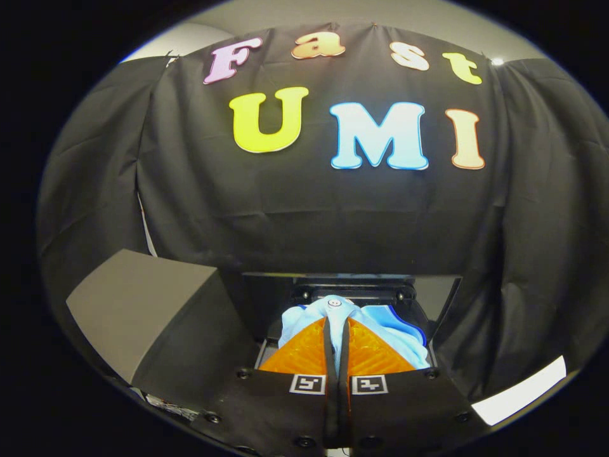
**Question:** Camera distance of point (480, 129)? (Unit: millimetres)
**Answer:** The depth is 509 mm.

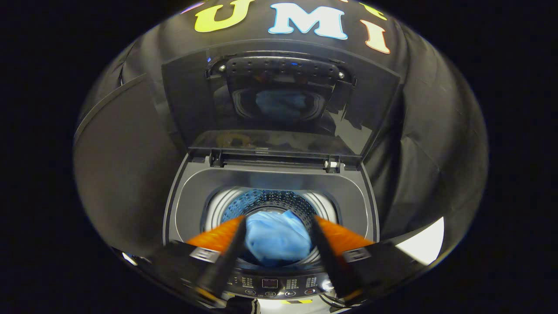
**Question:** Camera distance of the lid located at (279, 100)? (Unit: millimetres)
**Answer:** The depth is 182 mm.

